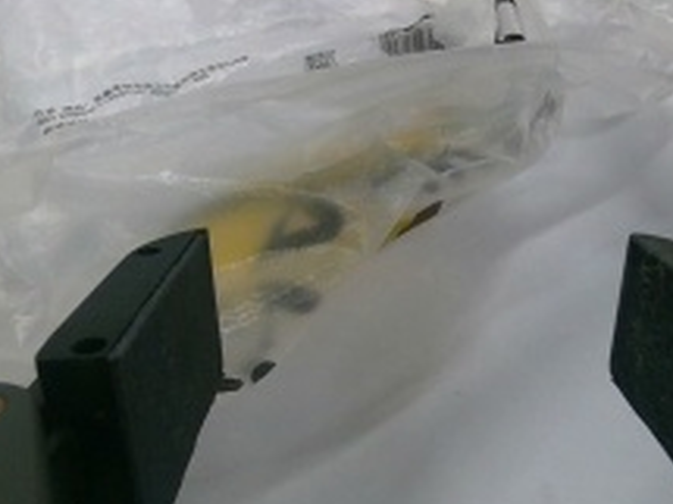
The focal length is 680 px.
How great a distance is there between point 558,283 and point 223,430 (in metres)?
0.12

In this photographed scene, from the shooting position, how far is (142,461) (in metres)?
0.08

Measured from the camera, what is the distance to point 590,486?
0.558 feet

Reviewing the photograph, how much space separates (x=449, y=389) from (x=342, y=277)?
0.157 feet

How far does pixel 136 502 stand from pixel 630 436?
0.489ft

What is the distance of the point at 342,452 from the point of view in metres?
0.17

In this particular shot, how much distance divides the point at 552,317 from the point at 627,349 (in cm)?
11.0

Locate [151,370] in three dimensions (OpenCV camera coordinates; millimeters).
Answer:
(-22, 15, 83)

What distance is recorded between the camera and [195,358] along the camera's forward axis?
99mm

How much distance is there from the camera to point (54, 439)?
0.07m

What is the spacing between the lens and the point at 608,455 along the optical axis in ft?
0.58

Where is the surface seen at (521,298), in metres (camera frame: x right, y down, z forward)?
(0.059, 0.015, 0.212)

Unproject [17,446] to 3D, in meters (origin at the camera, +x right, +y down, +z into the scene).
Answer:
(-0.031, 0.019, 0.067)

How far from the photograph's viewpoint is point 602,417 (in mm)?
185

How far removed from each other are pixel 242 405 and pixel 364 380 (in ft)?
0.11

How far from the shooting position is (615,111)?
0.886 feet

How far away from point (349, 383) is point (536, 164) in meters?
0.12

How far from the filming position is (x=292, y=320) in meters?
0.20
